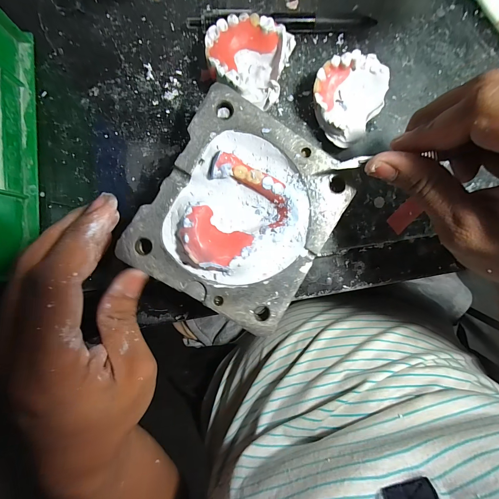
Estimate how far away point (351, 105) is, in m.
0.193
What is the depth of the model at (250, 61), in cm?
19.6
